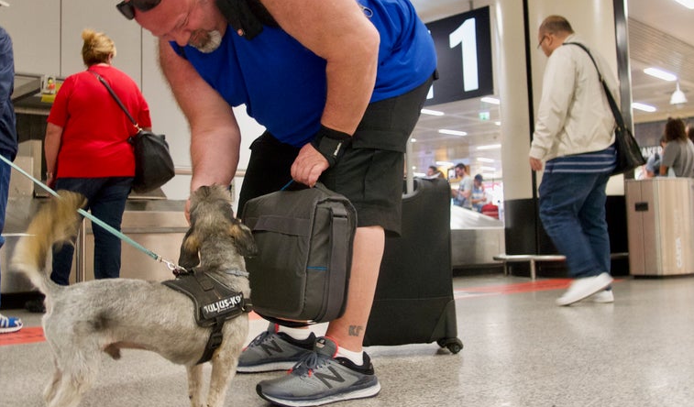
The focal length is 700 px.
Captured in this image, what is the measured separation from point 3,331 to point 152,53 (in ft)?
18.1

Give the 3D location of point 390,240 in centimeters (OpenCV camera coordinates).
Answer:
(15, 13, 247)

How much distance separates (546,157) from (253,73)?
280 cm

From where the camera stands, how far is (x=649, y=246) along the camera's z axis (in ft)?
21.4

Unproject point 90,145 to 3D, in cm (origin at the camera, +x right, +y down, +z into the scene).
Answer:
(-140, -32, 390)

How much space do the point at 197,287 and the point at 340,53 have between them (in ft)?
2.11

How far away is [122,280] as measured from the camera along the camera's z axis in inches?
59.3

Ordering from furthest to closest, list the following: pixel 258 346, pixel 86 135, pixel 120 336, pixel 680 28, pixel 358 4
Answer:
pixel 680 28 → pixel 86 135 → pixel 258 346 → pixel 358 4 → pixel 120 336

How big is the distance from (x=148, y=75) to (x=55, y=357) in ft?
24.1

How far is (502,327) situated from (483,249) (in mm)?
5147

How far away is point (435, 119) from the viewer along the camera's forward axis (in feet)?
56.5

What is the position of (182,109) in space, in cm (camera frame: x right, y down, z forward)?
(-50, -29, 216)

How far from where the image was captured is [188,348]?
1.56 metres

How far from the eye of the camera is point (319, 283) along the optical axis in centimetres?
175

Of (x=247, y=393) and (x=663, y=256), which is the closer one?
(x=247, y=393)

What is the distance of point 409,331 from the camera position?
249 centimetres

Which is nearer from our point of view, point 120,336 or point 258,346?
point 120,336

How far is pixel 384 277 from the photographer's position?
2.48 m

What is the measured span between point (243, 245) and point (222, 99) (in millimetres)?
633

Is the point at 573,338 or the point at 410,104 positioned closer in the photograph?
the point at 410,104

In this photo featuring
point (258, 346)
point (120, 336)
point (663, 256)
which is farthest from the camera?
point (663, 256)

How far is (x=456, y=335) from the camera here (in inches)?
100

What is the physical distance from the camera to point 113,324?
1456 millimetres
